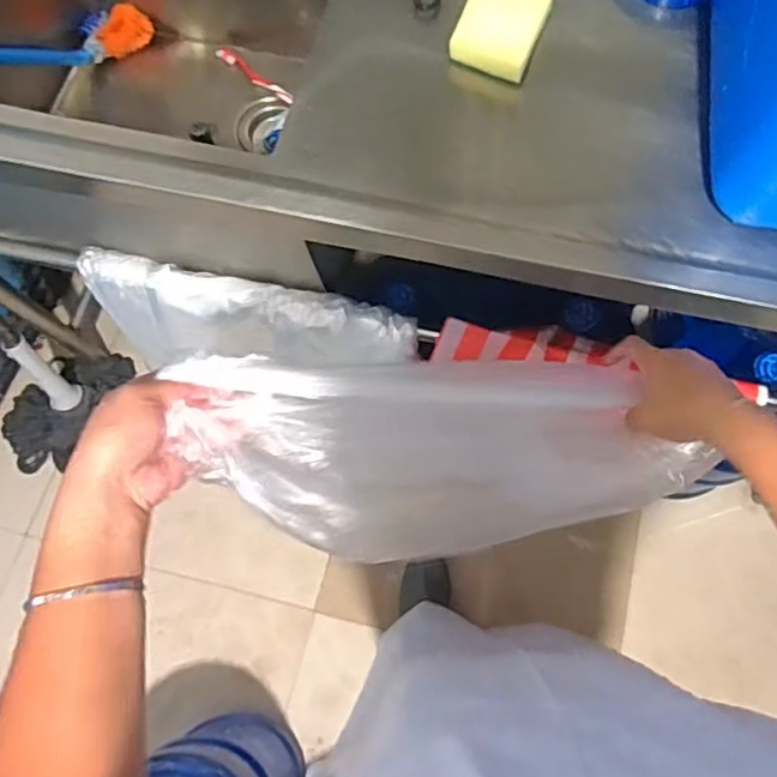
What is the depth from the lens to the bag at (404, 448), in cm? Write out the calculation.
Edges: (181, 448), (719, 459)
Physical size across the view ~ 40.1 cm
Apparent size = sqrt((719 - 181)**2 + (459 - 448)**2) = 538 px
Focal length ~ 670 px
Depth = focal length * physical size / apparent size = 670 * 40.1 / 538 = 49.9 cm
